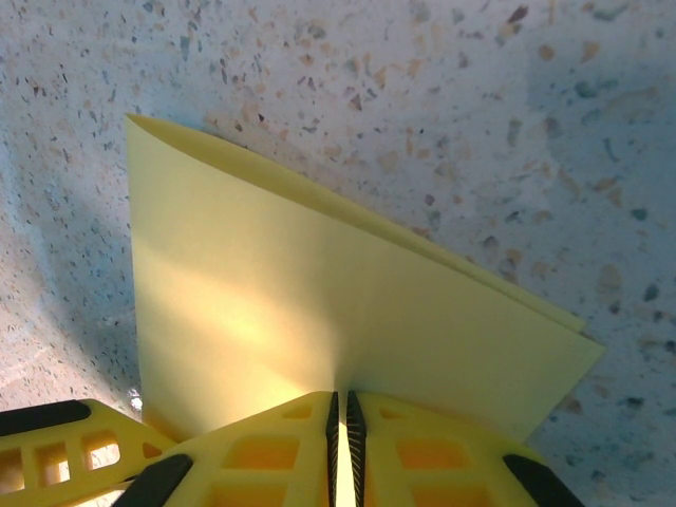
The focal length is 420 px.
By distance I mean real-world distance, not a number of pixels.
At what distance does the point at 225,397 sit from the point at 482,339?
76 mm

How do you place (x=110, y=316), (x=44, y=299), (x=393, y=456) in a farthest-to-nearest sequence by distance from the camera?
(x=44, y=299), (x=110, y=316), (x=393, y=456)

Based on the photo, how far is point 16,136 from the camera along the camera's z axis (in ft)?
0.424

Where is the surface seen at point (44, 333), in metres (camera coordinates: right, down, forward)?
(-0.125, 0.032, 0.173)

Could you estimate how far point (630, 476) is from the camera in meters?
0.066

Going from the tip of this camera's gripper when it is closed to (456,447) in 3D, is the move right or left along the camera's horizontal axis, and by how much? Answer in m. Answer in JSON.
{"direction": "right", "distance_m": 0.018}

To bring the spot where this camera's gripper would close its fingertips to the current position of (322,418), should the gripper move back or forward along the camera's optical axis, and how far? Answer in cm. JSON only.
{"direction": "back", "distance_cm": 1.9}

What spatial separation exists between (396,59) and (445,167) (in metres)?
0.018

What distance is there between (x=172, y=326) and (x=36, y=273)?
0.272ft

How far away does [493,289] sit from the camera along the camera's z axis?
6.6 centimetres

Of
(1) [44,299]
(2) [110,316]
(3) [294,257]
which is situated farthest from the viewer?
(1) [44,299]

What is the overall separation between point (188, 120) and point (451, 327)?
69mm

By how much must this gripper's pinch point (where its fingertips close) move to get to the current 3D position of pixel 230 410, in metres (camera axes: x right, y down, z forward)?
(-0.032, 0.008, 0.023)

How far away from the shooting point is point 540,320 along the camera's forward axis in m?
0.064

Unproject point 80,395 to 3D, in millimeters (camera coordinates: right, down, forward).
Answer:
(-111, 59, 176)

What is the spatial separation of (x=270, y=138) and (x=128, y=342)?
0.315ft

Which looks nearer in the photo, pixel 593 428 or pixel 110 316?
pixel 593 428

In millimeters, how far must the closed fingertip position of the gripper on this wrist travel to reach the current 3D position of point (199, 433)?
64

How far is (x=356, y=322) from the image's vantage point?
8.1 centimetres

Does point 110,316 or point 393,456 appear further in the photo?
point 110,316

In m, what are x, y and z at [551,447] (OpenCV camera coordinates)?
(0.037, 0.033, 0.071)

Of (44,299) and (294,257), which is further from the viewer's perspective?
(44,299)

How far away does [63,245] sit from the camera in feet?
0.451

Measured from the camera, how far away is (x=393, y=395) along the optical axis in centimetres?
8.3

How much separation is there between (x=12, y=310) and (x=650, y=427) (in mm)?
229

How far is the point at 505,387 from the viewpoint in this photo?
7.1 cm

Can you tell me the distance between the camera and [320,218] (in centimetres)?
7.6
